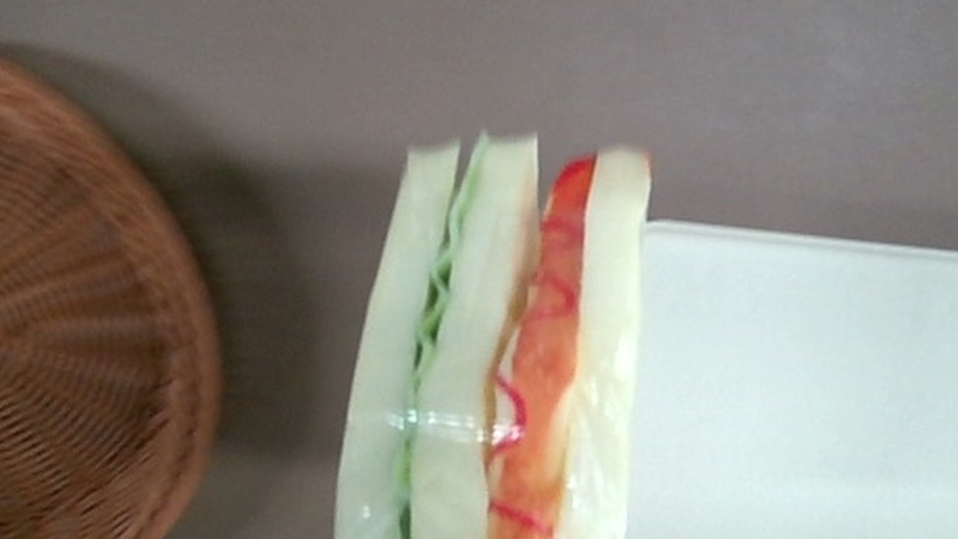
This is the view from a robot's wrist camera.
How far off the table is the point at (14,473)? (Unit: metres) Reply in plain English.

It's 0.015 m up.

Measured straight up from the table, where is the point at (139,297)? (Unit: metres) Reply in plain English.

It's 0.015 m up.

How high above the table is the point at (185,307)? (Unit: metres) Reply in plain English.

Its height is 0.055 m.

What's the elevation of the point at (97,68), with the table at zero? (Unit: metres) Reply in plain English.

It's 0.000 m up.

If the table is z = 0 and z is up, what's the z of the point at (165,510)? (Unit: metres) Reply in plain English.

It's 0.055 m up.

